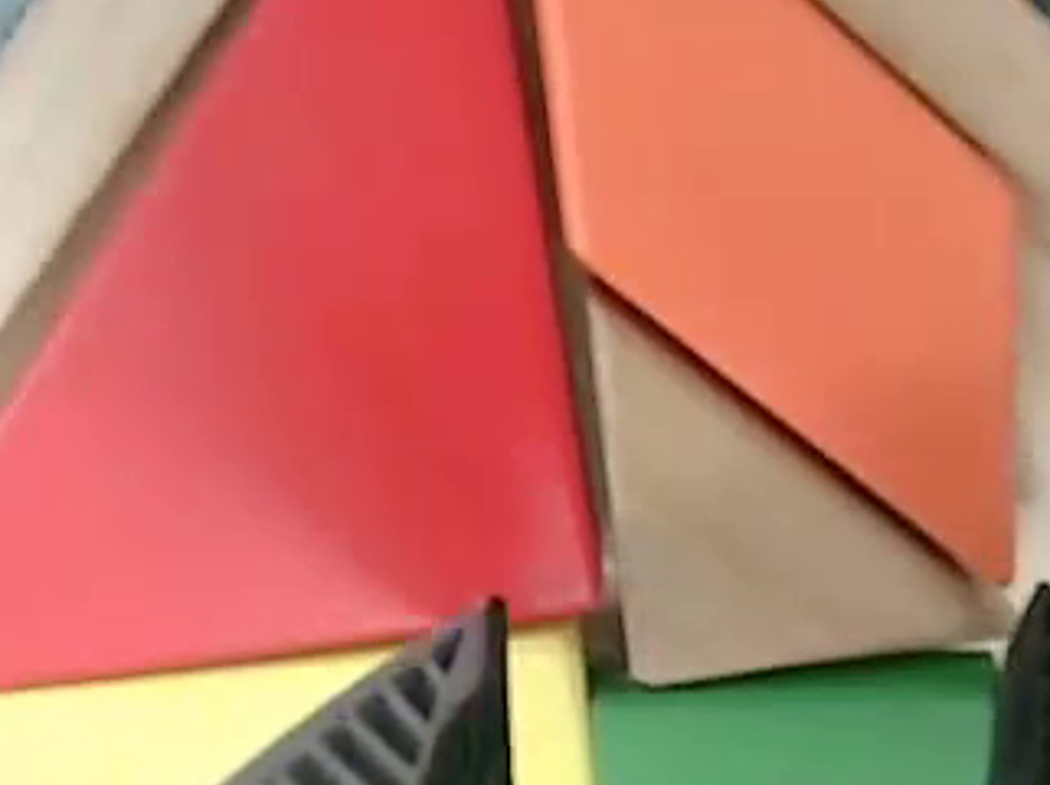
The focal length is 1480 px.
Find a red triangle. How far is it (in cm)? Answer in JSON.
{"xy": [279, 328], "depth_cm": 10.8}
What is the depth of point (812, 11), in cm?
9.8
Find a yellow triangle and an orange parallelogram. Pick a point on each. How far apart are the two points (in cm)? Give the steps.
Yellow triangle: pixel (135, 757), depth ≈ 12.5 cm
Orange parallelogram: pixel (767, 165), depth ≈ 10.2 cm
Gap in the image plane ≈ 6.8 cm
Depth gap = 12.5 - 10.2 = 2.3 cm
Distance = sqrt(gap in the image plane^2 + depth gap^2) = sqrt(6.8^2 + 2.3^2) = 7.2 cm
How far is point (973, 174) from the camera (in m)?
0.103
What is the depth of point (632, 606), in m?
0.117
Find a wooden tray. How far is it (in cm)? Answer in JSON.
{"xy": [17, 165], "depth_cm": 10.5}
